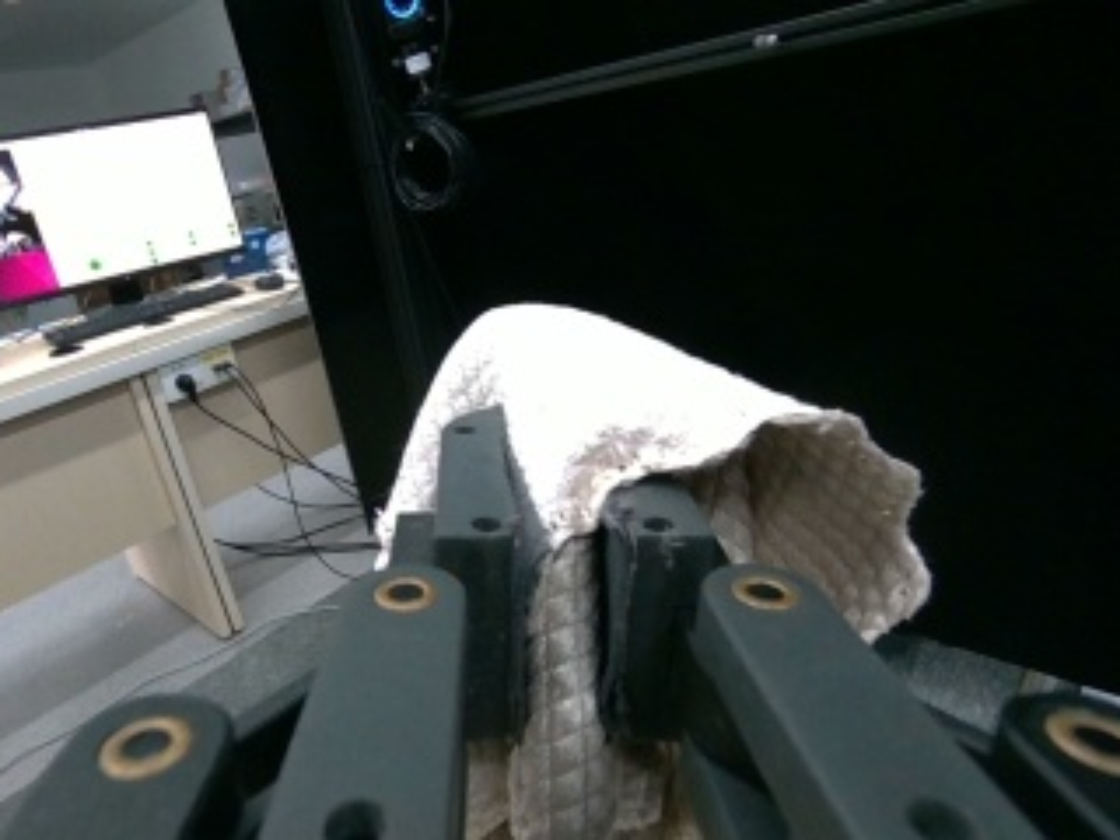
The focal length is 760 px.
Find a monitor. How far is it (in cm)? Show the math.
Pixel: (89, 204)
Endpoints: (75, 126), (101, 284)
Apparent span = sqrt((101 - 75)^2 + (284 - 126)^2) = 160 px
Real span ≈ 36.1 cm
Distance from the camera = focal length * real span / apparent span = 760 * 36.1 / 160 = 171.5 cm
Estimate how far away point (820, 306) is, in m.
1.083
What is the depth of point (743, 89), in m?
1.026
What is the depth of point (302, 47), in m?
1.337
